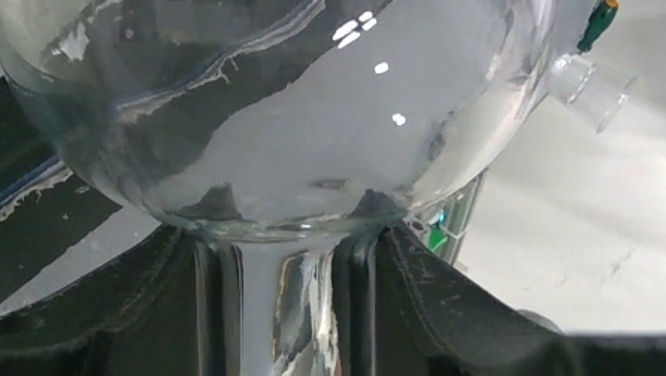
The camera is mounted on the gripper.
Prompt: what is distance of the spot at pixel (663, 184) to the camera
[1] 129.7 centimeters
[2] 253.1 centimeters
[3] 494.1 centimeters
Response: [1] 129.7 centimeters

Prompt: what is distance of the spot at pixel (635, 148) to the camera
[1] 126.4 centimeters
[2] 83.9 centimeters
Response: [1] 126.4 centimeters

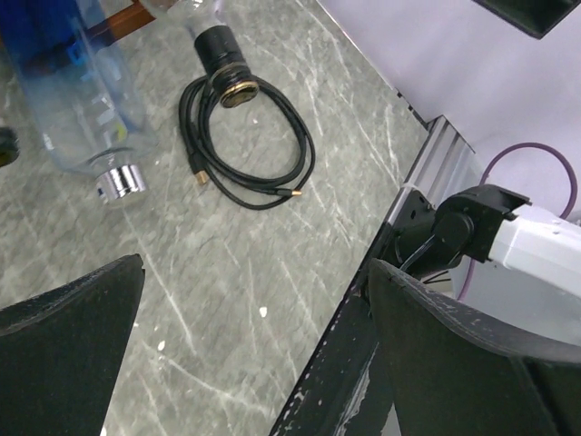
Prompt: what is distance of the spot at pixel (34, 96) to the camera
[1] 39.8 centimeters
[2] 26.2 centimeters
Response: [2] 26.2 centimeters

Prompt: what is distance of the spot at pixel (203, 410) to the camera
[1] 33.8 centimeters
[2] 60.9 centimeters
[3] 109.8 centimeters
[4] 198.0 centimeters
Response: [1] 33.8 centimeters

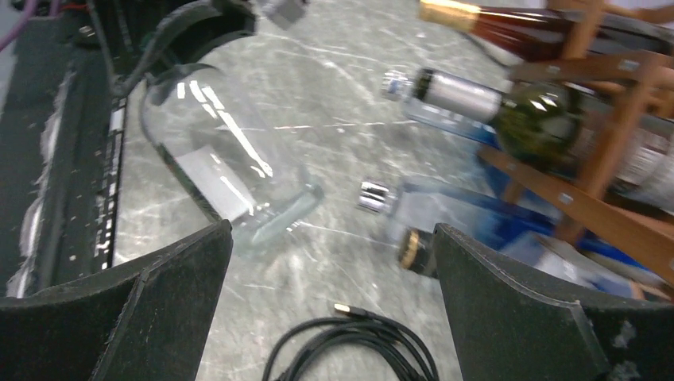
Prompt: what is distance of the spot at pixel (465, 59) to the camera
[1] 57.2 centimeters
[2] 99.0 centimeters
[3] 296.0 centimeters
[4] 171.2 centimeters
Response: [1] 57.2 centimeters

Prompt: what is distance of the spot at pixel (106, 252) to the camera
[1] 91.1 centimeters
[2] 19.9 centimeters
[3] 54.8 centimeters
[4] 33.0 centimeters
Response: [4] 33.0 centimeters

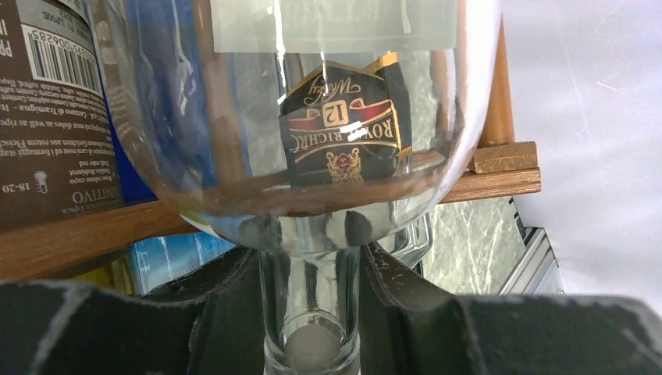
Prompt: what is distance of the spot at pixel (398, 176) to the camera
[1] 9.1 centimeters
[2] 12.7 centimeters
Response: [1] 9.1 centimeters

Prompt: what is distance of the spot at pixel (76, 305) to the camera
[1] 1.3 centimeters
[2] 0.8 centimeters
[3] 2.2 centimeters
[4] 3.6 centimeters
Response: [4] 3.6 centimeters

